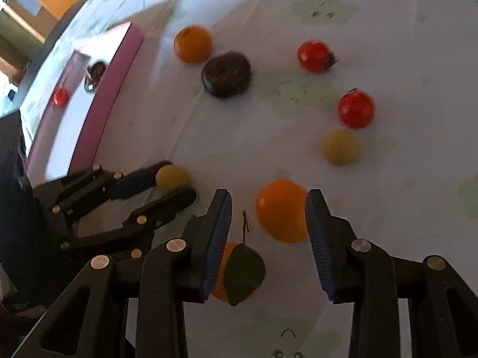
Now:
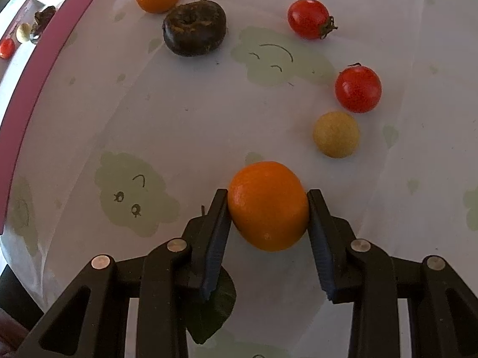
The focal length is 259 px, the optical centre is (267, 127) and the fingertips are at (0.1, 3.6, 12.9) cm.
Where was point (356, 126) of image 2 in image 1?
[356, 140]
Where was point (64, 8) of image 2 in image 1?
[113, 62]
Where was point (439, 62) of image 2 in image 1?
[432, 73]
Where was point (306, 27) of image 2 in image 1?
[312, 64]
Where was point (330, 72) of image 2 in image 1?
[335, 98]
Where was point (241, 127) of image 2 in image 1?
[269, 149]
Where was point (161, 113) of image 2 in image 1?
[208, 144]
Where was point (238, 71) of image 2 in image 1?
[264, 106]
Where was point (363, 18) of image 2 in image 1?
[363, 45]
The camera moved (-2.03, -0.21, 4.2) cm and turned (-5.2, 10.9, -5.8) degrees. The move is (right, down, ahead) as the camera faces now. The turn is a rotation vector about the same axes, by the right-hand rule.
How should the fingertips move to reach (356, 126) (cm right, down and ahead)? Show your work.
Match in image 1: (356, 140)
Lens distortion: small
Without the rotation = (356, 140) rotated by (5.2, -10.9, 5.8) degrees = (303, 122)
Shift in x = 303 - 356 = -53 px
Pixels from centre = 303 - 267 = 36 px
Depth = (focal length * move right - pixels from centre * move ahead) / shift = (259 * (-2.03) - 36 * 4.2) / (-53) = (-525.77 - 151.2) / (-53) = -676.97 / (-53) = 12.8 cm
Right of the camera ≈ 4.6 cm
Down from the camera ≈ 0.0 cm
From the fingertips = (right, down, depth) - fingertips = (4.6, 0.0, 12.8) - (0.1, 3.6, 12.9) = (4.5, -3.6, -0.1) cm
Between the fingers? no
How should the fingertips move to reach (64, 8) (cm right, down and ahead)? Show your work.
Match in image 1: (113, 62)
Lens distortion: too large to triangulate
Depth by eye ≈ 17.8 cm
Right of the camera ≈ -20.5 cm
Down from the camera ≈ -12.0 cm
From the fingertips = (right, down, depth) - fingertips = (-20.5, -12.0, 17.8) - (0.1, 3.6, 12.9) = (-20.6, -15.6, 4.9) cm
Between the fingers? no
